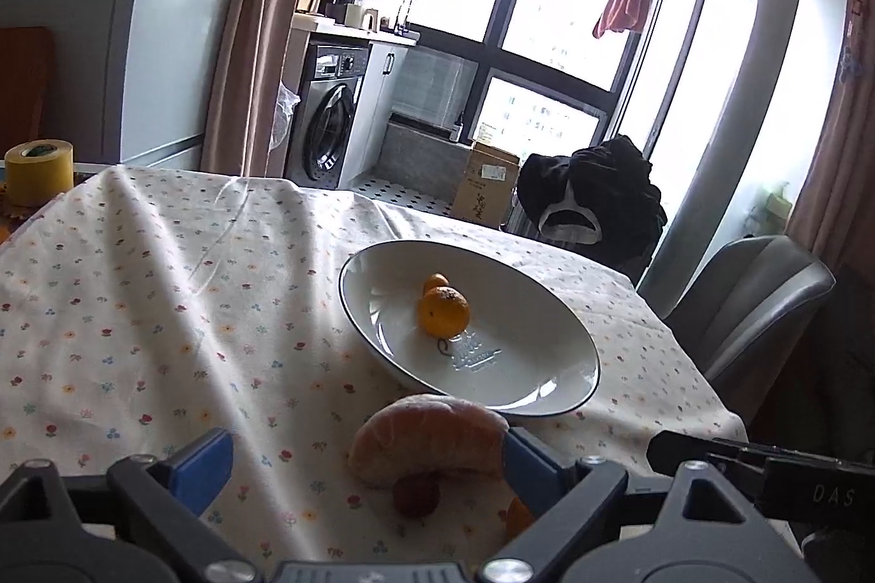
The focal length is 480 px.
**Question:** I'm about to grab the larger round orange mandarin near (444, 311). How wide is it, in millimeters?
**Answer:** I'd say 41 mm.

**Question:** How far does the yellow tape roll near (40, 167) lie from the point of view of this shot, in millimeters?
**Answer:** 380 mm or so.

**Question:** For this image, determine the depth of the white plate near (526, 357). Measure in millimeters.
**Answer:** Estimated at 376 mm.

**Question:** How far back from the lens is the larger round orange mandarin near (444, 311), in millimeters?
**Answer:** About 357 mm.

